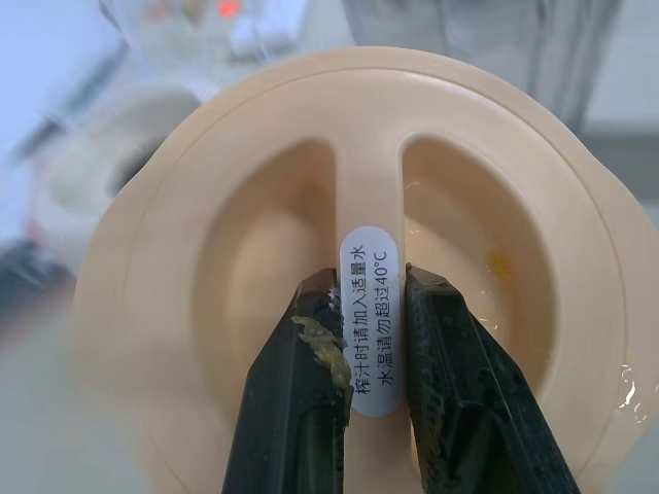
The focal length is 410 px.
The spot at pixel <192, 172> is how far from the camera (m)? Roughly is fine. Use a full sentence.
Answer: From where the picture was taken, the spot at pixel <192, 172> is about 0.11 m away.
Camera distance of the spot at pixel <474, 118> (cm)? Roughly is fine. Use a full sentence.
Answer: Along the camera's viewing axis, the spot at pixel <474, 118> is 11 cm out.
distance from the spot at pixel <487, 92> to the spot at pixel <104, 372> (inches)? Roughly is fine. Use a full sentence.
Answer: The spot at pixel <487, 92> and the spot at pixel <104, 372> are 5 in apart.
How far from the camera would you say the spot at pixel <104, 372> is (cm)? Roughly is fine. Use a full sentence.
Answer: In camera coordinates, the spot at pixel <104, 372> has a depth of 10 cm.
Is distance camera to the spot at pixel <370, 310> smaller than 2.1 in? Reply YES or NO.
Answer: NO.
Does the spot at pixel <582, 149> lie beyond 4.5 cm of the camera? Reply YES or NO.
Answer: YES.
